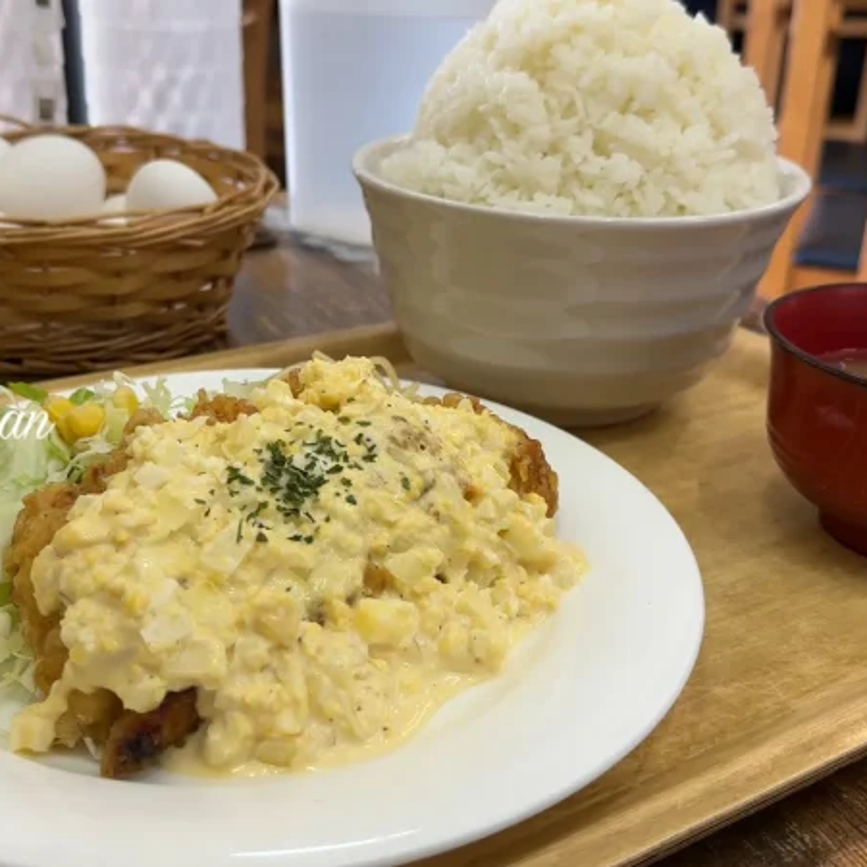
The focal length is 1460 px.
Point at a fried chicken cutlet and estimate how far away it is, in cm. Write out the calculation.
Pixel: (174, 708)
Opposite edges: (35, 665), (509, 426)
Size in the image = √((509 − 35)² + (665 − 426)²) = 531 px
Actual size ≈ 14.3 cm
Depth = focal length × actual size ÷ size in the image = 1460 × 14.3 ÷ 531 = 39.3 cm
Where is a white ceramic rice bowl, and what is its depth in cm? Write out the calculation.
Pixel: (565, 295)
Opposite edges: (388, 284), (750, 303)
Size in the image = √((750 − 388)² + (303 − 284)²) = 362 px
Actual size ≈ 13.6 cm
Depth = focal length × actual size ÷ size in the image = 1460 × 13.6 ÷ 362 = 54.9 cm
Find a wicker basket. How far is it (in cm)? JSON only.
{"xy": [74, 266], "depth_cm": 61.2}
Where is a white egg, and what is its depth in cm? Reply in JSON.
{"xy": [45, 180], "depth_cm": 66.4}
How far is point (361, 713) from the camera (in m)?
0.386
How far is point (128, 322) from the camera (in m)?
0.642
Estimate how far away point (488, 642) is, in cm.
41.3
